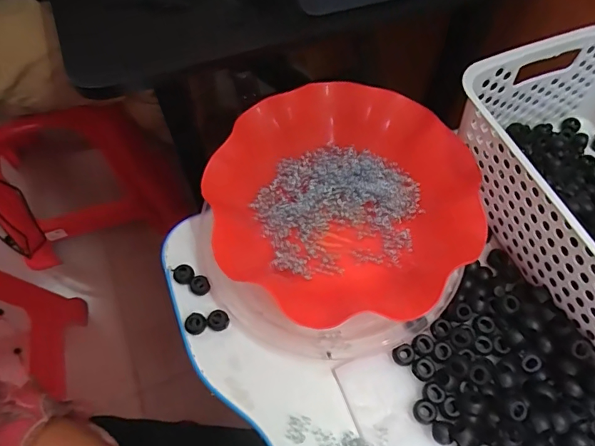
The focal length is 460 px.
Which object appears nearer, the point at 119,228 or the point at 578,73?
the point at 578,73

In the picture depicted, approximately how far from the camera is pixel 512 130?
0.47m

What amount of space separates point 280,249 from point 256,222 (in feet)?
0.11

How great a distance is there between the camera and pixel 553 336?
1.169 feet

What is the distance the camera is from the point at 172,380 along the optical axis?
1.01 m

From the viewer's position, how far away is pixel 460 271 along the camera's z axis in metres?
0.40

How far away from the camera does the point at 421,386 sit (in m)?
0.36

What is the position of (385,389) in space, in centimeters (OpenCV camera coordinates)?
(7.0, 13.3, 36.5)

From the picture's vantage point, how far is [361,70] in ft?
1.89

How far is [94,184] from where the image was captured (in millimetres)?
1304

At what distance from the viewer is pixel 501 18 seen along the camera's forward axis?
50.5 cm

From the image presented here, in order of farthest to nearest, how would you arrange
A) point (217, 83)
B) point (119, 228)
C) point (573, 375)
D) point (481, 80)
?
point (119, 228), point (217, 83), point (481, 80), point (573, 375)

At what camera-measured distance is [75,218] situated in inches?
39.52

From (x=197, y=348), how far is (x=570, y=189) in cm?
36.6

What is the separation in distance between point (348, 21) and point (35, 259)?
3.339ft

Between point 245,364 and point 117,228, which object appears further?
point 117,228

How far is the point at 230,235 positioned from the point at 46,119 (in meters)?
0.59

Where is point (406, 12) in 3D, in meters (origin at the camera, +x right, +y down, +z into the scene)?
(0.111, -0.215, 0.466)

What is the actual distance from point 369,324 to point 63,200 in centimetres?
119.3

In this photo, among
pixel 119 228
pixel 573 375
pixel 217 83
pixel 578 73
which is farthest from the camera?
pixel 119 228

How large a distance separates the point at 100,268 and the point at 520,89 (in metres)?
1.04

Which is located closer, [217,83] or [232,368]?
[232,368]

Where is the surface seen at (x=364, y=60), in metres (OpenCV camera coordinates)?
(0.081, -0.197, 0.552)
